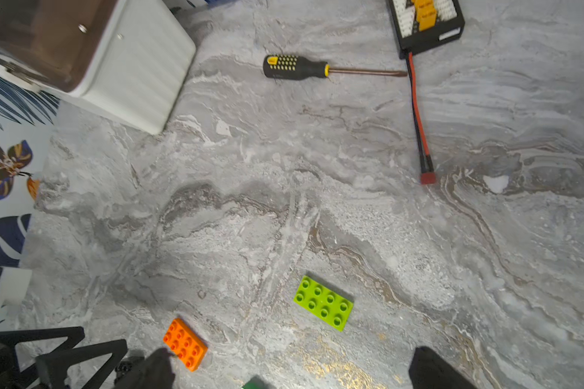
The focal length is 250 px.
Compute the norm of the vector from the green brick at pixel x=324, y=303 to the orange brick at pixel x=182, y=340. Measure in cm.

20.3 cm.

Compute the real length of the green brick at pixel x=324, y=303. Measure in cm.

6.3 cm.

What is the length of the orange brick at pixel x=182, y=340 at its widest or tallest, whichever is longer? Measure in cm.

6.4 cm.

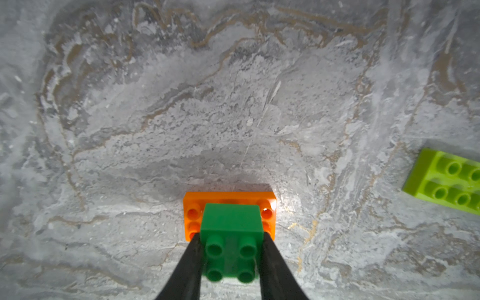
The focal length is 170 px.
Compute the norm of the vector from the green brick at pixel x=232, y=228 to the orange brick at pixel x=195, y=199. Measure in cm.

3.9 cm.

